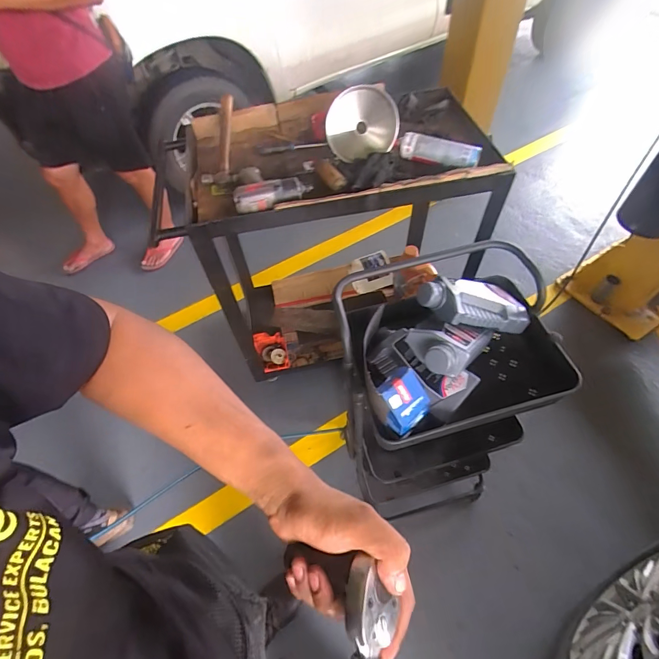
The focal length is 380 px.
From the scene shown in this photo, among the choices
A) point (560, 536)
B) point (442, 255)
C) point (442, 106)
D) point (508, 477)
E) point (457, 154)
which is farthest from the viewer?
point (508, 477)

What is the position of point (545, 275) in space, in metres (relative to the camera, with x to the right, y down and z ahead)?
(0.949, -0.239, 1.671)

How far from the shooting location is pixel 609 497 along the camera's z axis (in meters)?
1.177

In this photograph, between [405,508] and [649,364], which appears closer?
[405,508]

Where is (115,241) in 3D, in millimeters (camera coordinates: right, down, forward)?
(-1155, -476, 2026)

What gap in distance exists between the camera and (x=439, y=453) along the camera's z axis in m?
0.999

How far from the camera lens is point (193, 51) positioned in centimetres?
215.0

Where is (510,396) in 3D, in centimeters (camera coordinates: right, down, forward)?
(36.4, 13.5, 76.8)

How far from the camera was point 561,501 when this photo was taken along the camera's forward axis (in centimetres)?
122.1

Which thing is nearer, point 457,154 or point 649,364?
point 457,154

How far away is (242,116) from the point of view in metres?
1.074

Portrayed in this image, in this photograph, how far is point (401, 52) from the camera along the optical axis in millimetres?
2015

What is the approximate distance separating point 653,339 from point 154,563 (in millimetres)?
1780

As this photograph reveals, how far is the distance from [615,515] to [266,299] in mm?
1406

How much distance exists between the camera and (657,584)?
0.886 m

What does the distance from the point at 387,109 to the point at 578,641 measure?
53.15 inches

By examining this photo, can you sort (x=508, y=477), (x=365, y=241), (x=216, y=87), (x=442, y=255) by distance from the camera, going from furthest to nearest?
(x=365, y=241) → (x=216, y=87) → (x=508, y=477) → (x=442, y=255)

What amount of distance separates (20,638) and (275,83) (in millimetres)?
2407

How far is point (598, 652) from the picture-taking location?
852mm

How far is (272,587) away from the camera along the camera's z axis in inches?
42.98

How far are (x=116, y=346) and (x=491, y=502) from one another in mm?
1308

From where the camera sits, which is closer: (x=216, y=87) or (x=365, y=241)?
(x=216, y=87)

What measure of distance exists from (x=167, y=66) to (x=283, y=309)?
1.369 metres
